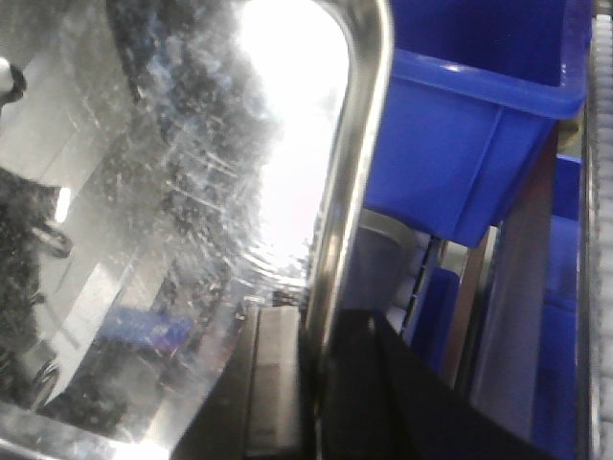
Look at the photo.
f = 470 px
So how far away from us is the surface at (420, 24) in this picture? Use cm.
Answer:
67.3 centimeters
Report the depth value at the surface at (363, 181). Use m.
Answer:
0.117 meters
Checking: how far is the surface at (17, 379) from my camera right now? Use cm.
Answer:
17.1 centimeters
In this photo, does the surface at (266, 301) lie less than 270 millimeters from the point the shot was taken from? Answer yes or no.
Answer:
yes
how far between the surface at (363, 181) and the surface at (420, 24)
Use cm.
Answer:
63.1 centimeters
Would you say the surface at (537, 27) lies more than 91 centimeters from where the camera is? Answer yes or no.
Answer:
no
